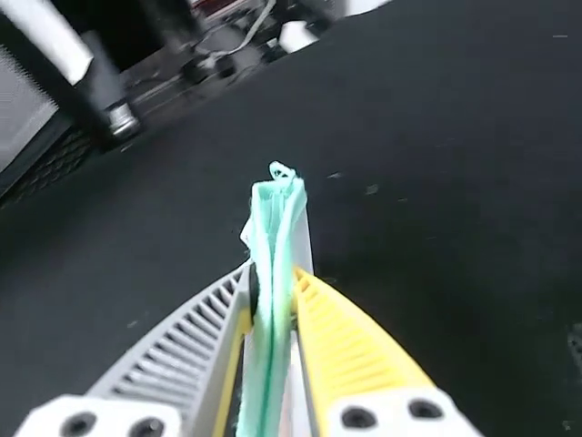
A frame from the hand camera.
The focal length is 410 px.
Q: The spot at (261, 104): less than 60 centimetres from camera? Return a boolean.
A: True
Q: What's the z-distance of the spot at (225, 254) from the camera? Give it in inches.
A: That's 11.9 inches.
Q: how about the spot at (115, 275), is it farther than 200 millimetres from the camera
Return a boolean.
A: True
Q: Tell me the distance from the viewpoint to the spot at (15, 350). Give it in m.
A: Around 0.304 metres.
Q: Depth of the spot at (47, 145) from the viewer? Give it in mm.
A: 392 millimetres, roughly.
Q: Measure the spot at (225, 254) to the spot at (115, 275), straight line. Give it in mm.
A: Straight line: 86 millimetres.
